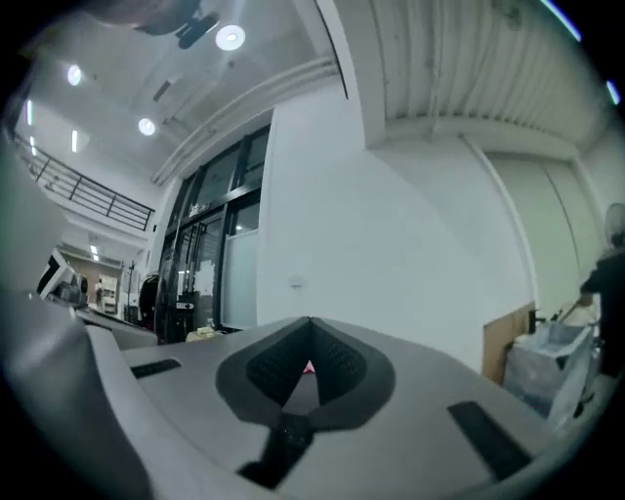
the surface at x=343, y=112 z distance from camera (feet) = 4.8
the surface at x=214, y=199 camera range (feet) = 8.1
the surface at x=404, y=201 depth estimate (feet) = 3.2
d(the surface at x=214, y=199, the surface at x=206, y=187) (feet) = 2.7
